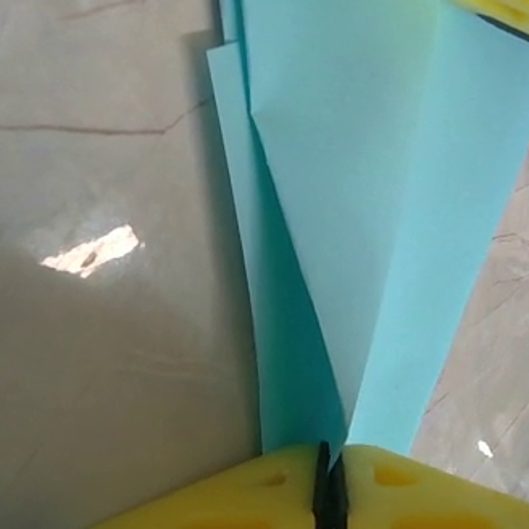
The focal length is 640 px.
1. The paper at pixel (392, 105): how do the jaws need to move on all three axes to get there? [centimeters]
right by 0.9 cm, up by 5.0 cm, forward by 2.0 cm
